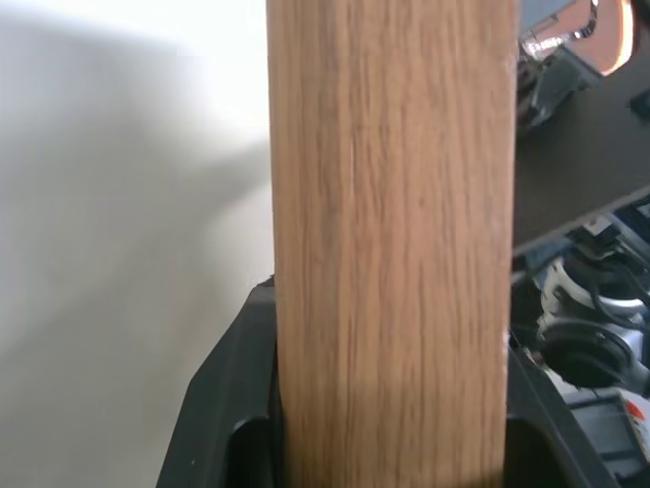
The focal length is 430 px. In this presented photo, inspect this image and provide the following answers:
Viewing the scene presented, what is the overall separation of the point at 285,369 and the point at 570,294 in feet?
1.009

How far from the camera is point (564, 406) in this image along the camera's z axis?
67 millimetres

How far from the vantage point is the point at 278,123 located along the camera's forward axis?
0.202 feet

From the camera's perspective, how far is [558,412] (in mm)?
65

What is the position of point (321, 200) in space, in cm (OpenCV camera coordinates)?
(-0.1, -0.6, 5.7)

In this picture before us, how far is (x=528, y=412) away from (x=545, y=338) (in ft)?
1.024

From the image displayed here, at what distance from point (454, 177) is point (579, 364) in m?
0.344

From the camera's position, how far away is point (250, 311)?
0.076 metres

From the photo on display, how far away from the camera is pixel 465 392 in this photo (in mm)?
58

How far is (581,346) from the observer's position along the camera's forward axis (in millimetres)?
326

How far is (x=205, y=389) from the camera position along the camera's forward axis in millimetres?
64

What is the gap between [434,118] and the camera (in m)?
0.056

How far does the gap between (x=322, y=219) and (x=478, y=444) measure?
0.038m

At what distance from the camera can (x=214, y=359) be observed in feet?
0.224

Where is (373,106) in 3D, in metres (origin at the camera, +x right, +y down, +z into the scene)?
(0.006, -0.018, 0.055)

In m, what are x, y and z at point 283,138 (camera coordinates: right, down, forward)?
(-0.006, -0.015, 0.061)

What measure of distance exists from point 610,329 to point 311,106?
0.342 meters
